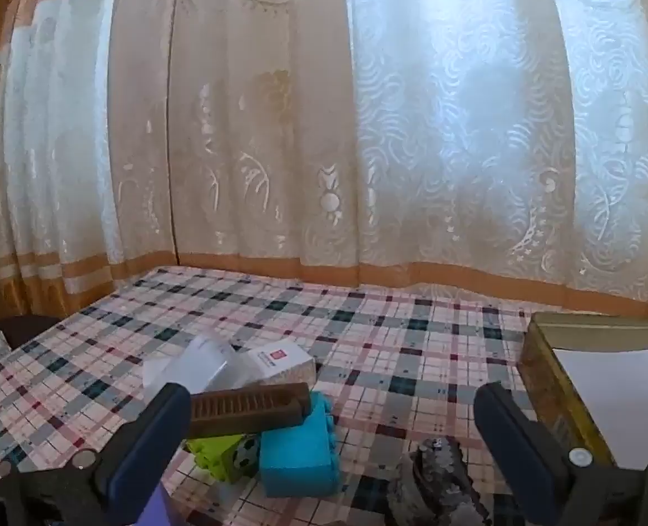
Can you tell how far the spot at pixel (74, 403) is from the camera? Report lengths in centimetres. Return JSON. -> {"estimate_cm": 22.0}
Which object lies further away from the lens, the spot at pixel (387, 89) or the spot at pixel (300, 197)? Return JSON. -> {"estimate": "spot at pixel (300, 197)"}
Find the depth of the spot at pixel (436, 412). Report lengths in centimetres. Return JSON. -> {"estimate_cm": 22.7}
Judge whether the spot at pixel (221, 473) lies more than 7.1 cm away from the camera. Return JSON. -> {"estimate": true}
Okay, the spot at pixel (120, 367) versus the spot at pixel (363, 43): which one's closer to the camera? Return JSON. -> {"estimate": "spot at pixel (120, 367)"}
